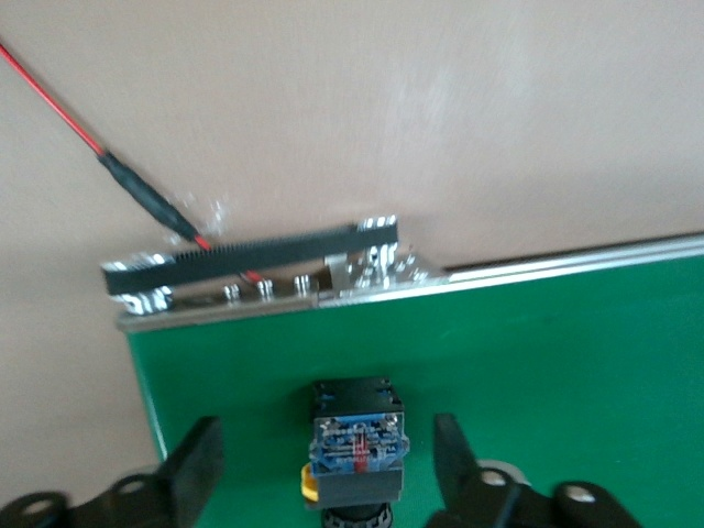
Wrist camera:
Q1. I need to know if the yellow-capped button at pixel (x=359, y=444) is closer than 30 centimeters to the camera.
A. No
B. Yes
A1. B. Yes

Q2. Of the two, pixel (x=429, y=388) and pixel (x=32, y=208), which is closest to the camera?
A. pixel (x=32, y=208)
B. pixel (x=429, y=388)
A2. B. pixel (x=429, y=388)

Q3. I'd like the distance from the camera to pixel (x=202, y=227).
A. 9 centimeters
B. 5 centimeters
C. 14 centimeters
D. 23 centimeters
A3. D. 23 centimeters

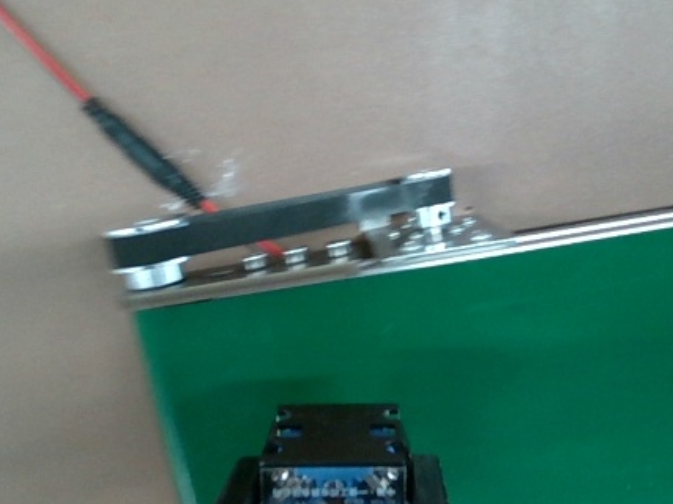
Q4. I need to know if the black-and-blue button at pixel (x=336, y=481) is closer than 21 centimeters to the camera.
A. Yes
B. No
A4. A. Yes

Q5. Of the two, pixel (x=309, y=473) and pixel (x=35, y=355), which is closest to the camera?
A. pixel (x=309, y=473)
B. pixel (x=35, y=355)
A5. A. pixel (x=309, y=473)

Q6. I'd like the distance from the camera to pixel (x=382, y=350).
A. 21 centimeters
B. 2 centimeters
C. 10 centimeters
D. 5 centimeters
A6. A. 21 centimeters

